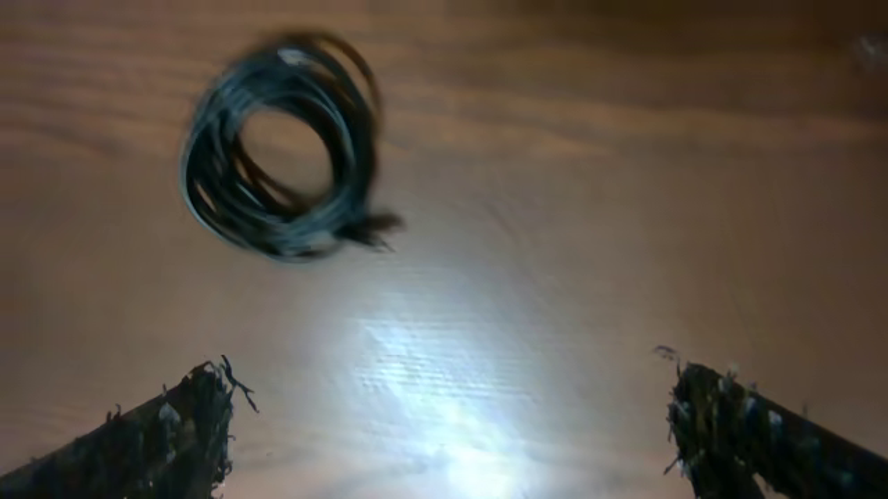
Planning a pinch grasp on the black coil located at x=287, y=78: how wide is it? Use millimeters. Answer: ~110 millimeters
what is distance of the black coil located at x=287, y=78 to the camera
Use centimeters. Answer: ~23.6 centimeters
